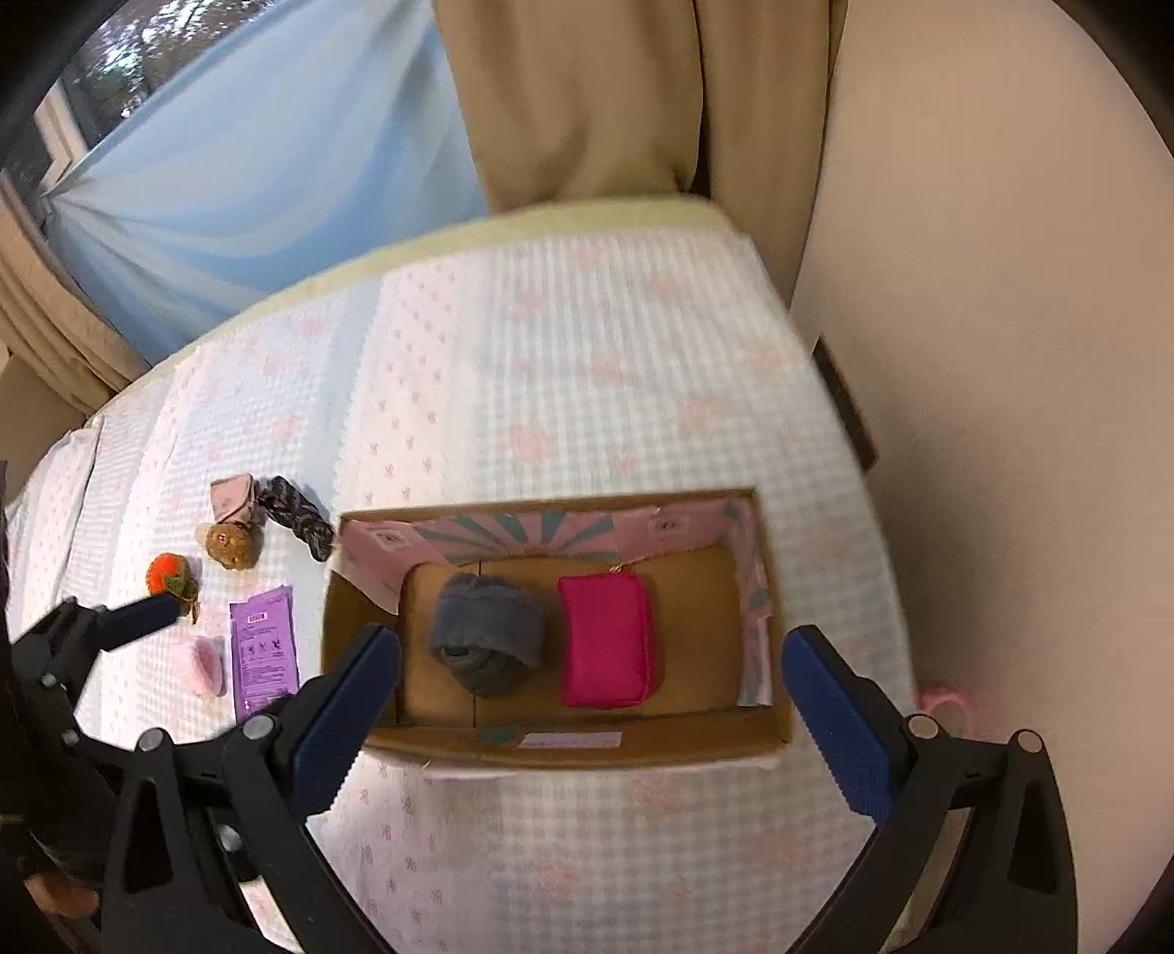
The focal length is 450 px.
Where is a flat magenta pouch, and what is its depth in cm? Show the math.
Position in the image: (606, 639)
Edges: (565, 642), (655, 638)
Size in pixels = sqrt((655 - 565)^2 + (642 - 638)^2) = 90 px
True size: about 6.6 cm
Distance from the camera = focal length * true size / size in pixels = 450 * 6.6 / 90 = 33.0 cm
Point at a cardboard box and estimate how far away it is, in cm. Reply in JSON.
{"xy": [764, 742], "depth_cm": 20.9}
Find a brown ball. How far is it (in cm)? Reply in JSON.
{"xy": [233, 545], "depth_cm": 40.3}
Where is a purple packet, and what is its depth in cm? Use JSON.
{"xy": [263, 650], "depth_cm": 38.2}
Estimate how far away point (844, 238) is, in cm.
52.3
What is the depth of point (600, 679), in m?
0.30
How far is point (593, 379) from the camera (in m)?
0.46
